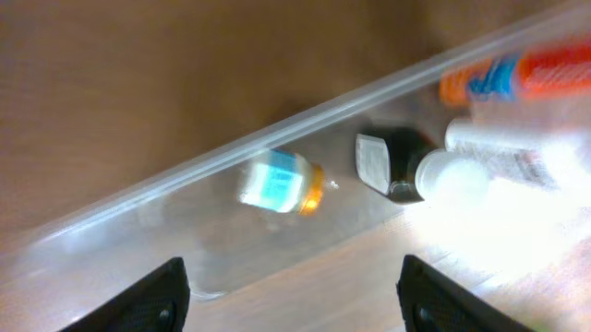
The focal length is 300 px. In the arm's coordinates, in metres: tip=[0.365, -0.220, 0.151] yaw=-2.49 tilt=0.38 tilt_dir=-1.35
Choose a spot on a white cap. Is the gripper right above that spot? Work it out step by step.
White cap: at (452, 178)
Where the gripper would land: (266, 195)
Offset right in the picture ≈ 0.088 m
Offset up in the picture ≈ 0.022 m
Picture right, in the arm's axes = (cos(yaw), sin(yaw)) = (cos(-2.49), sin(-2.49)) = (-0.795, -0.606)
Picture up, in the arm's axes = (-sin(yaw), cos(yaw)) = (0.606, -0.795)
Move = offset right · picture right + offset up · picture up = 0.088 · (-0.795, -0.606) + 0.022 · (0.606, -0.795) = (-0.057, -0.071) m
New position = tip + move = (0.365, -0.220) + (-0.057, -0.071) = (0.308, -0.291) m
Distance to move = √((-0.057)² + (-0.071)²) = 0.091 m
Lined up (within 0.02 m)? 0.091 ≥ 0.02, so no
